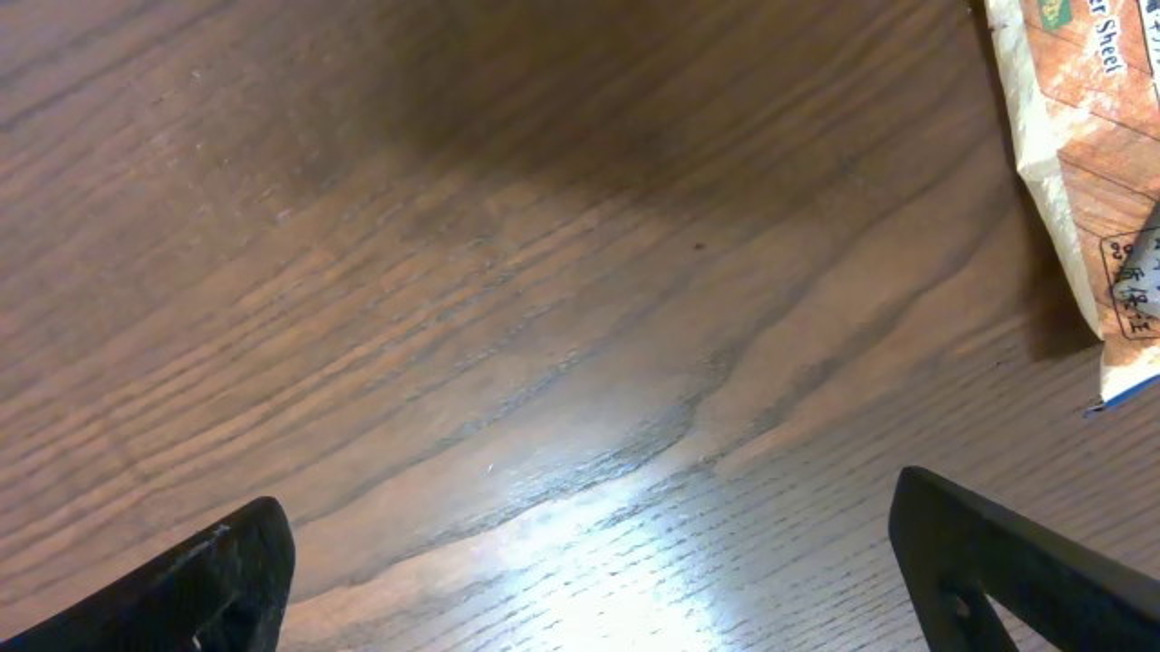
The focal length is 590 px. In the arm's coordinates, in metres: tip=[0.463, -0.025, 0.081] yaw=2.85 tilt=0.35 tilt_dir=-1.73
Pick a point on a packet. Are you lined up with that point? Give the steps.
Packet: at (1077, 46)
Spot straight below the gripper: (588, 413)
Gap right in the picture: about 0.121 m
Gap up in the picture: about 0.100 m
Picture right, in the arm's axes = (cos(yaw), sin(yaw)) = (cos(2.85), sin(2.85)) = (-0.958, 0.287)
Picture up, in the arm's axes = (-sin(yaw), cos(yaw)) = (-0.287, -0.958)
Move = gap right * picture right + gap up * picture up = 0.121 * (-0.958, 0.287) + 0.100 * (-0.287, -0.958) = (-0.145, -0.061) m
New position = tip + move = (0.463, -0.025) + (-0.145, -0.061) = (0.318, -0.086) m
Length of the move = sqrt((-0.145)^2 + (-0.061)^2) = 0.157 m
Lined up (within 0.02 m)? 0.157 >= 0.02, so no
